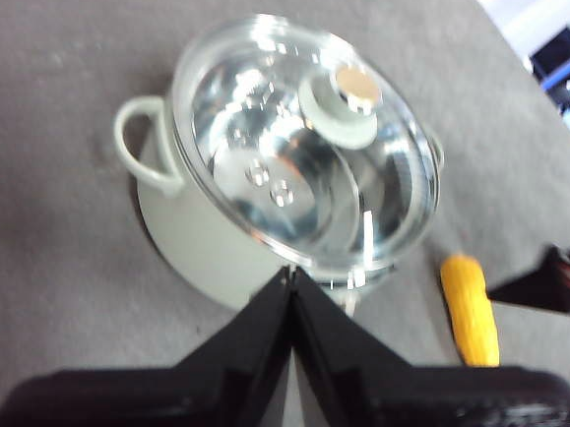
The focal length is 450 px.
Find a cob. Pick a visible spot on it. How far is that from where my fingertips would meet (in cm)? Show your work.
Where the fingertips would meet: at (290, 281), depth ≈ 13.3 cm
Cob: at (469, 307), depth ≈ 48.7 cm
Ahead = object depth - fingertip depth = 48.7 - 13.3 = 35.4 cm
Right of the fingertips ≈ 19.3 cm
Down from the fingertips ≈ 9.9 cm
Straight-line distance = √(ahead² + right² + down²) = √(35.4² + 19.3² + 9.9²) = 41.5 cm
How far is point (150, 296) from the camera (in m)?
0.373
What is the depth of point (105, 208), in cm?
39.2
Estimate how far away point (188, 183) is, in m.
0.291
